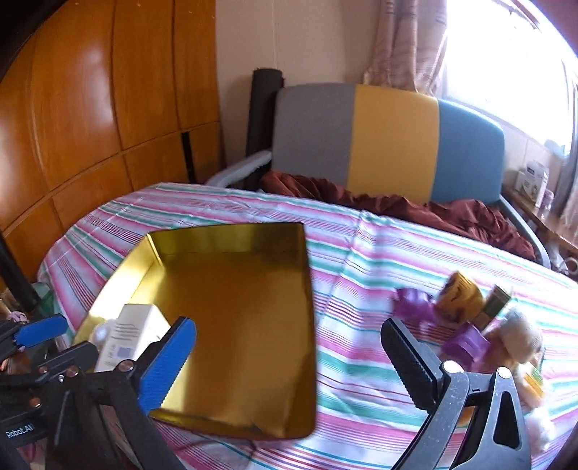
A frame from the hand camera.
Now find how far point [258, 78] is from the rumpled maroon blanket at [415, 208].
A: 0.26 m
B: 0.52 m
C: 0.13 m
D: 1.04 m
D
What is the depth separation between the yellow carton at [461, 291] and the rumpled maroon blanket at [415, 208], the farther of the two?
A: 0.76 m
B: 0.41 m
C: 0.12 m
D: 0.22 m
D
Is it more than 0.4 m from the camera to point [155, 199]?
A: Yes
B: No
A
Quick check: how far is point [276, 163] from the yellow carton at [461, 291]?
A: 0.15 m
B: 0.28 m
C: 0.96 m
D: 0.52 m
C
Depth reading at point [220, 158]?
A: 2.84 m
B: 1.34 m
B
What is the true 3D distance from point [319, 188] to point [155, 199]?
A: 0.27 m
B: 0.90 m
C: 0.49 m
C
